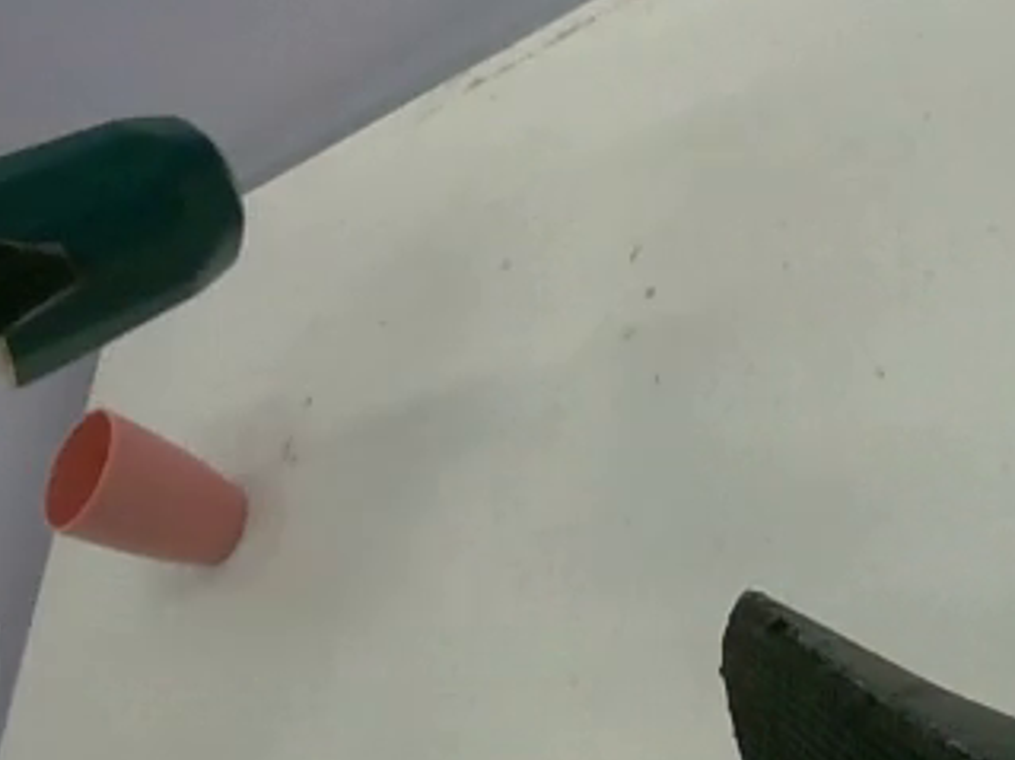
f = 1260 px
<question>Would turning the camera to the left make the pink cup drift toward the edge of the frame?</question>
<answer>no</answer>
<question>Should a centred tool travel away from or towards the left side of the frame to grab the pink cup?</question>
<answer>towards</answer>
